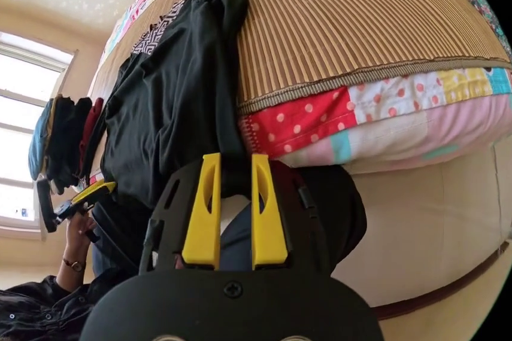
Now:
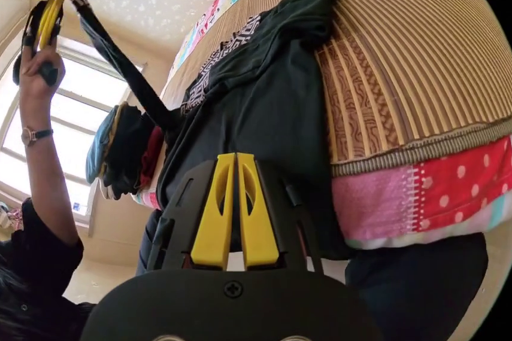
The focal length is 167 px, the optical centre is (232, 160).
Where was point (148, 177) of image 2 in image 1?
[87, 165]
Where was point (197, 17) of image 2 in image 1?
[131, 1]
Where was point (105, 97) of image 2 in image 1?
[39, 91]
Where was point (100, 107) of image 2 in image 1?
[35, 103]
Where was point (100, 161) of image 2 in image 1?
[42, 156]
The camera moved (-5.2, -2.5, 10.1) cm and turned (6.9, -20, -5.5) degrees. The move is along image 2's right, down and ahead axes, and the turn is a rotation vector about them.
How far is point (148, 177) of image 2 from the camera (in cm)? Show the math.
In image 1: (87, 165)
Lens distortion: too large to triangulate
Depth ≈ 62.7 cm
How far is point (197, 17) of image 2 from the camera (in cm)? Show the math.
In image 1: (131, 1)
Lens distortion: too large to triangulate
Depth ≈ 129.1 cm
